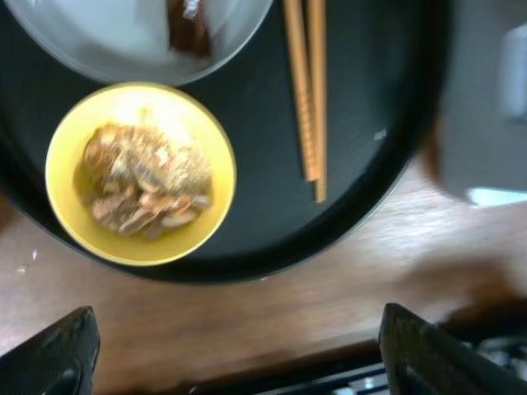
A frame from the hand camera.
Give the along-axis distance from the fingertip plane to the round black tray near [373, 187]. Report lengths in m. Tell me briefly.

Around 0.207 m to go.

Am I, at my fingertips, closer than 0.1 m to the yellow bowl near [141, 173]? (Y/N)

N

Say whether I should move up or down, in my camera's view, to point at the pale grey plate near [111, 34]. Tell me briefly.

Up, in the image.

How far forward along the gripper's pointing direction does the brown wrapper sit relative to the gripper's fingertips? Report lengths in m. Tell me briefly.

0.194 m.

Question for the scene: gripper goes 0.3 m ahead in its facing direction — is the pale grey plate still beyond it? (Y/N)

N

wrist cam: the brown wrapper above or below the jaws' center line, how far
Report lengths in m. Tell me briefly.

0.073 m up relative to the gripper axis.

Compute the lateral displacement of the pale grey plate from the center of the fingertips. Report lengths in m. Tell me briefly.

Estimate: 0.094 m left.

